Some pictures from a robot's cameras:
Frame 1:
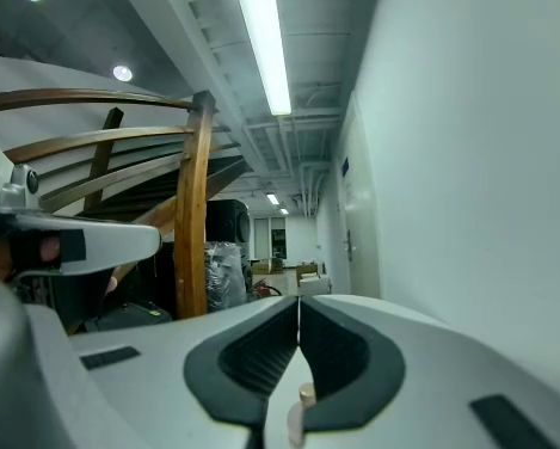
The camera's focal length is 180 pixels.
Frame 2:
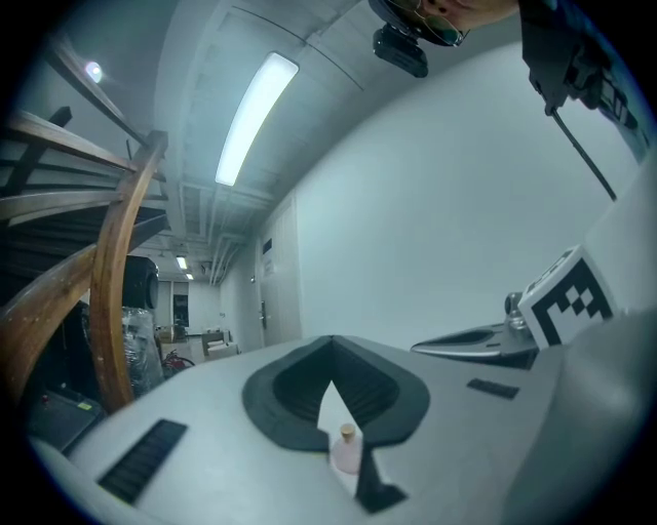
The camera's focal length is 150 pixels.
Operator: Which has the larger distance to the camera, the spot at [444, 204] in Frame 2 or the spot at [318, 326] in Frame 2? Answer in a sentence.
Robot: Checking the spot at [444, 204] in Frame 2 against the spot at [318, 326] in Frame 2, the farther from the camera turns out to be the spot at [318, 326] in Frame 2.
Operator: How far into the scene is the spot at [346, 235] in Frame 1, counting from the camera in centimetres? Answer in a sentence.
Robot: Along the camera's viewing axis, the spot at [346, 235] in Frame 1 is 162.7 centimetres out.
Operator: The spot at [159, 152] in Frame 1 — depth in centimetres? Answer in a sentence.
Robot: From where the picture was taken, the spot at [159, 152] in Frame 1 is about 214.6 centimetres away.
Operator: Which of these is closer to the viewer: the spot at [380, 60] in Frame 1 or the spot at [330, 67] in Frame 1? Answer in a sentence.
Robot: Of the spot at [380, 60] in Frame 1 and the spot at [330, 67] in Frame 1, the lower depth value goes to the spot at [380, 60] in Frame 1.
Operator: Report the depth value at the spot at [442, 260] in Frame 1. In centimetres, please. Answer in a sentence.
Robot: Seen from the camera, the spot at [442, 260] in Frame 1 lies at a depth of 41.1 centimetres.
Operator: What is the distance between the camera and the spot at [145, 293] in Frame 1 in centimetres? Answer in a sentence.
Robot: The distance between the lens and the spot at [145, 293] in Frame 1 is 117.0 centimetres.
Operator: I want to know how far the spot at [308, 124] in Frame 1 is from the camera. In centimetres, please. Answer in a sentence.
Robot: Looking through the camera, the spot at [308, 124] in Frame 1 is about 154.3 centimetres away.
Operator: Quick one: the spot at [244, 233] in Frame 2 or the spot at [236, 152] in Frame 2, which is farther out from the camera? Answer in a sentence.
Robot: As for the spot at [236, 152] in Frame 2 and the spot at [244, 233] in Frame 2, the farther away is the spot at [244, 233] in Frame 2.
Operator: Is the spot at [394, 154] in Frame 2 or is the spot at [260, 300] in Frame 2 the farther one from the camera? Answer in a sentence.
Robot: Comparing how far the spot at [394, 154] in Frame 2 and the spot at [260, 300] in Frame 2 are from the camera, the farther is the spot at [260, 300] in Frame 2.
